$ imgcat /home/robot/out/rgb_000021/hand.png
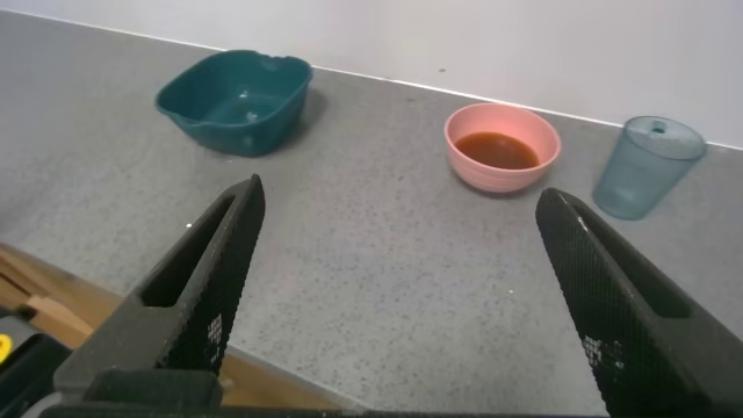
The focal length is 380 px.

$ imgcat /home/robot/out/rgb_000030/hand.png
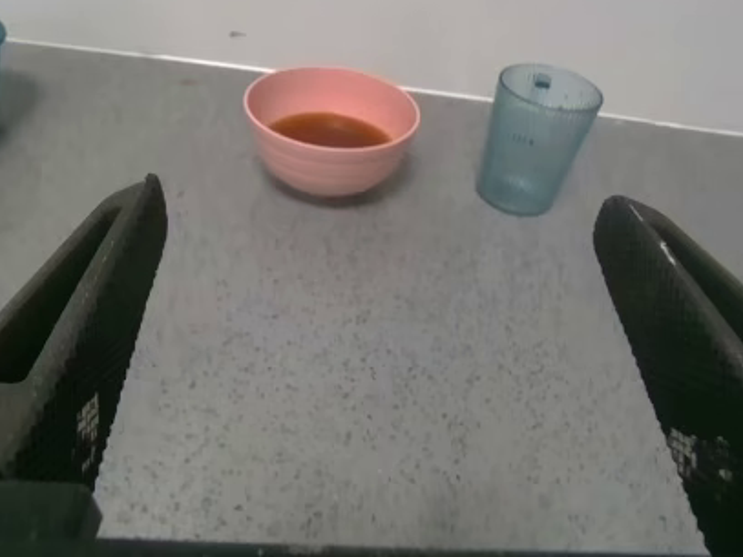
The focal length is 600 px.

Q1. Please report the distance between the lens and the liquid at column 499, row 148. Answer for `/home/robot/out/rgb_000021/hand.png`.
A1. Maybe 553 mm.

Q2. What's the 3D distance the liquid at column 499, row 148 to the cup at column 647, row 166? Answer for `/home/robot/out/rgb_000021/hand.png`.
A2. Straight line: 185 mm.

